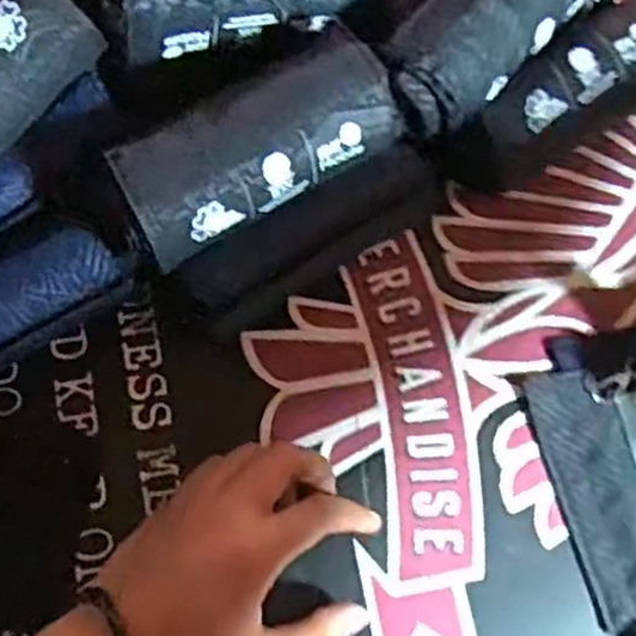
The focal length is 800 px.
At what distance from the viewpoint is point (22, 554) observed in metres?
0.421

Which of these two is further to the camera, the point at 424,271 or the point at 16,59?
the point at 424,271

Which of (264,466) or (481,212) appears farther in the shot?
(481,212)

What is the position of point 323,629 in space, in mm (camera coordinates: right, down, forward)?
(3, 155, 397)

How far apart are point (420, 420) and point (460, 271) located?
9.5 centimetres

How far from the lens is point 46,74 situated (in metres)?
0.387

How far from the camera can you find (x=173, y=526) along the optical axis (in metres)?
0.394

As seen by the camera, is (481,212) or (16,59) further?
(481,212)

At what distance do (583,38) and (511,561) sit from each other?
299 millimetres

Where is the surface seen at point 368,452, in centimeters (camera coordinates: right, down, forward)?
(2.8, 7.5, 44.9)

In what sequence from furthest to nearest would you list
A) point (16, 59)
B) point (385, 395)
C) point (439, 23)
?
point (385, 395) > point (439, 23) > point (16, 59)

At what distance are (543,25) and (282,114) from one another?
157 mm

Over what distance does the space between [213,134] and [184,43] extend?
7.0 centimetres

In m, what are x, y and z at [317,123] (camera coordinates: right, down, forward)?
(-0.001, -0.095, 0.397)

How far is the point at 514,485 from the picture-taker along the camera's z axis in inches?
17.68

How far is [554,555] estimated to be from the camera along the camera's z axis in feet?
1.439

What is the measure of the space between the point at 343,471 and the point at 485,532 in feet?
0.275

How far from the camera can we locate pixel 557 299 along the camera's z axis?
0.485 meters

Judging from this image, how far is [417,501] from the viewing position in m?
0.443

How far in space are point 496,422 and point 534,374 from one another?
3.6cm

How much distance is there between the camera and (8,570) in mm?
418

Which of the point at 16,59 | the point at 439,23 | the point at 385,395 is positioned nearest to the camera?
the point at 16,59

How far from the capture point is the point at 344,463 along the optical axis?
44.7 cm
